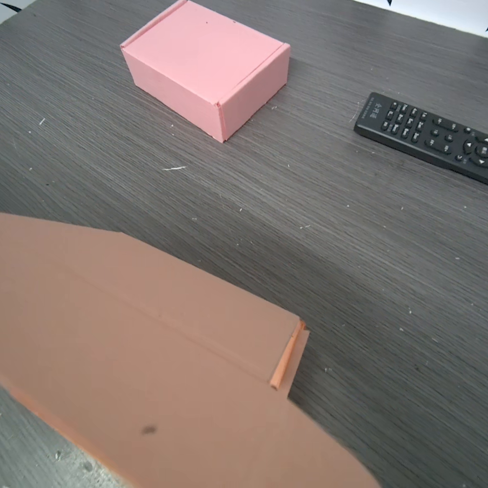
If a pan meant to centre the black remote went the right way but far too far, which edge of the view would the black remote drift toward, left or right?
Left
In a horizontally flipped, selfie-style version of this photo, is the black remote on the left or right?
Left
